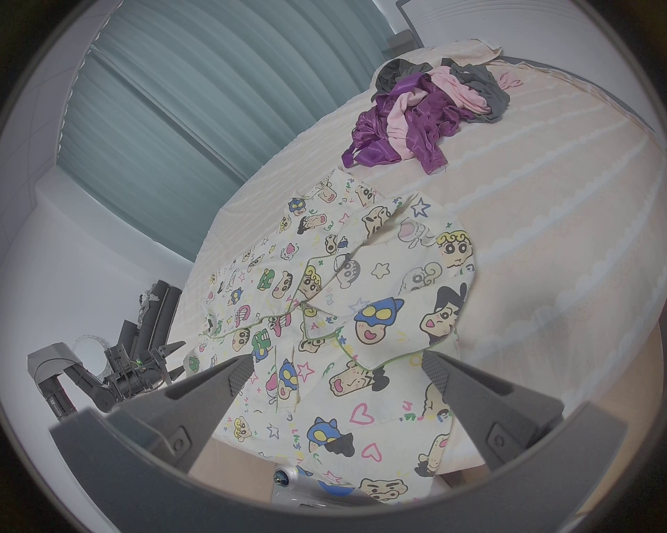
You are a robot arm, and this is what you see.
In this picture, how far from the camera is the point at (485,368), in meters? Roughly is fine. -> Around 0.10 meters.
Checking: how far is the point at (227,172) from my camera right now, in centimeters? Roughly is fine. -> Around 137 centimeters.
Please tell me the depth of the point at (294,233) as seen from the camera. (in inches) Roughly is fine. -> Around 14 inches.
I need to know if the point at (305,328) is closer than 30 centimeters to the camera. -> Yes.
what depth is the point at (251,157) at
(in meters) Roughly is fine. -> Around 1.31 meters.
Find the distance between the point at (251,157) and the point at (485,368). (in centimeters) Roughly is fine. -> Around 177 centimeters.
